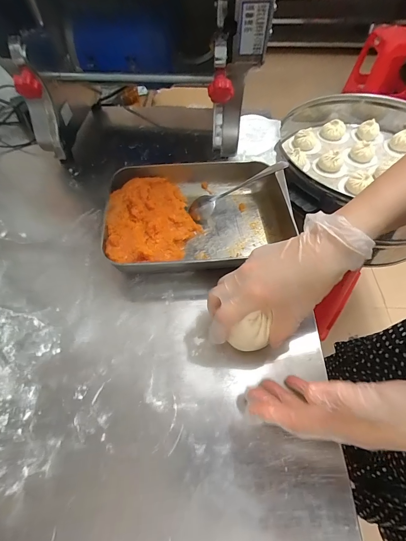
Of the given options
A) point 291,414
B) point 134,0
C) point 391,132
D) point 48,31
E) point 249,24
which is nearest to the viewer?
point 291,414

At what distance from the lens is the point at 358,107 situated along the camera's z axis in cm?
90.9

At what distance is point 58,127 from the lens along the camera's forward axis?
1.574ft

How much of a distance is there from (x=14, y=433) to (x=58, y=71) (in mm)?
531

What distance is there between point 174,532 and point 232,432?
567 millimetres

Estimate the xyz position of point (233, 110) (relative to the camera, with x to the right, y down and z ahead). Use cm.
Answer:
(4.7, -24.2, 44.0)

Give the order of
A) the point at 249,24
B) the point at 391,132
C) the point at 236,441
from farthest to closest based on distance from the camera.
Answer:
the point at 391,132, the point at 249,24, the point at 236,441

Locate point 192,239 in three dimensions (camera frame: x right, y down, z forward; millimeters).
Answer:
(-16, -45, 425)

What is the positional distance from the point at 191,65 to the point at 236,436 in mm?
634

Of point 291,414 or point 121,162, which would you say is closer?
point 291,414

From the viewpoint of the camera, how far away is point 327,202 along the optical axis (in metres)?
0.682

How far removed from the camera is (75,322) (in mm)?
349

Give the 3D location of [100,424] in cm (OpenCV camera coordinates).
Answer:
(-10.2, 15.3, 28.7)

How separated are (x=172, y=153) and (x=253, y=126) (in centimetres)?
16.5

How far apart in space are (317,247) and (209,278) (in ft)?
0.607

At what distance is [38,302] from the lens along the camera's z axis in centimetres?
36.6

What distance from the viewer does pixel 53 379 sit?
1.028 feet

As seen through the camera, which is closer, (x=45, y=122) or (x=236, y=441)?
(x=236, y=441)

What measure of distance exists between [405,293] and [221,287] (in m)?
1.168

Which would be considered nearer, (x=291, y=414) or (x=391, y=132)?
(x=291, y=414)

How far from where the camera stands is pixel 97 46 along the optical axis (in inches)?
18.69

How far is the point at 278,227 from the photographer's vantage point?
43.8 centimetres

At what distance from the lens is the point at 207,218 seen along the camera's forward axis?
1.486ft
